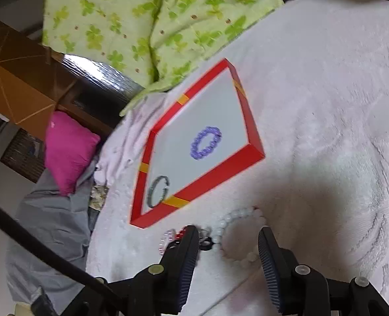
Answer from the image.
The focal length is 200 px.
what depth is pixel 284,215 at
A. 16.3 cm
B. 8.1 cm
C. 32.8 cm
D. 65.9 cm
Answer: A
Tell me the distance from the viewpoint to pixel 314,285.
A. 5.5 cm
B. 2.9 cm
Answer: A
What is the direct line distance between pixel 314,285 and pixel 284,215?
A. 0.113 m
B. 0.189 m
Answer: A
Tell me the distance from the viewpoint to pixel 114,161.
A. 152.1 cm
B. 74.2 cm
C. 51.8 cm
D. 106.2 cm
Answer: B
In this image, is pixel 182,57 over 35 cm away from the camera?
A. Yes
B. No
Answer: A
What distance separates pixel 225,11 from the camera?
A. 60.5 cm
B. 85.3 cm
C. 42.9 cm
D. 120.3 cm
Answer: A
